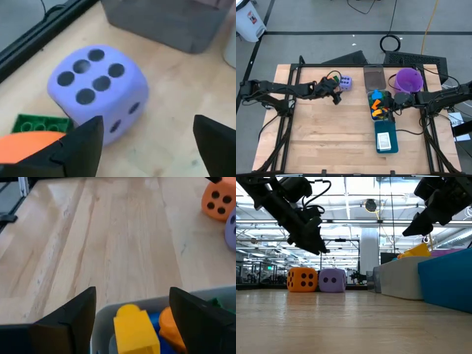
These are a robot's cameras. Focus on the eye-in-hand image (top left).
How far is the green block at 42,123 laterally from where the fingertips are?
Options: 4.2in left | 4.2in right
4.2in left
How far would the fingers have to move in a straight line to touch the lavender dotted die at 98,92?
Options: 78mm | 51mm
78mm
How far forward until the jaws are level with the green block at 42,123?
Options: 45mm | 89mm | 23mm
89mm
